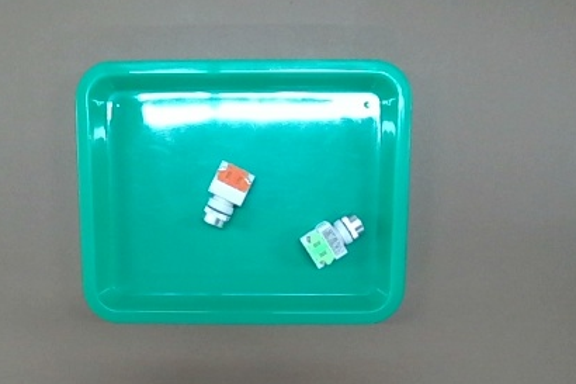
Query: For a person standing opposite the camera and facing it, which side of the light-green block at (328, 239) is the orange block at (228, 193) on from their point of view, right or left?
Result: Right
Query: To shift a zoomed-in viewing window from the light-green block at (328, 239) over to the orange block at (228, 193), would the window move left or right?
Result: Left
